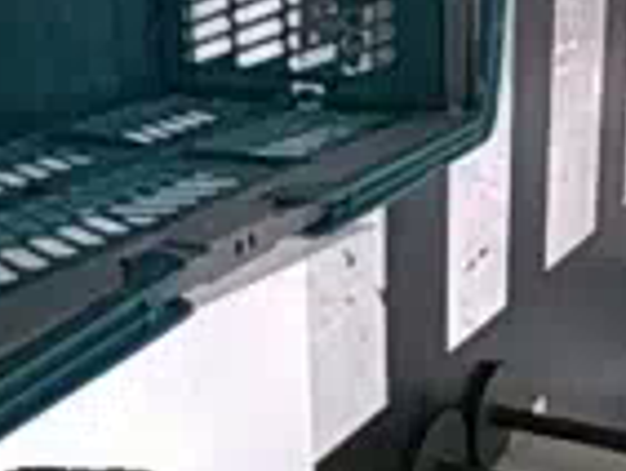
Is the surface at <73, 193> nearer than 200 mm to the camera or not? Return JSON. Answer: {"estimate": false}
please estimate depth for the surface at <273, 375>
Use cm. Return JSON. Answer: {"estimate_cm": 55.6}
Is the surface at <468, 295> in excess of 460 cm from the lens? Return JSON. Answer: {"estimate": false}
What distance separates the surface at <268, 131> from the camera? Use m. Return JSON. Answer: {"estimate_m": 0.373}
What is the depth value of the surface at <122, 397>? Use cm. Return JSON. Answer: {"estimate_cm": 46.1}
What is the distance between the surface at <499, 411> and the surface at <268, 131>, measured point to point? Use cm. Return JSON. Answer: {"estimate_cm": 259.1}
